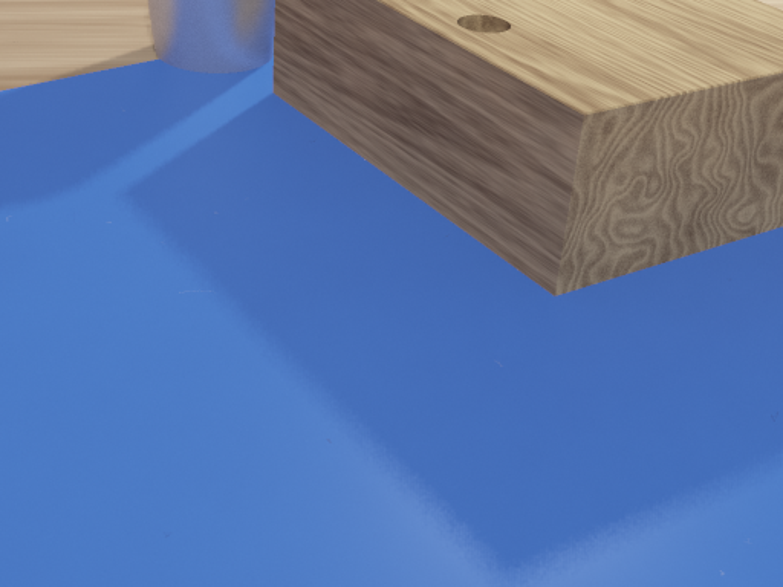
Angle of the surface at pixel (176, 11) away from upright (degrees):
6
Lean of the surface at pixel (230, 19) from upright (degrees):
6
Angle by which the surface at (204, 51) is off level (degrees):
83
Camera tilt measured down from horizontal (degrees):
31
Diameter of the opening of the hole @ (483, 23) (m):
0.017
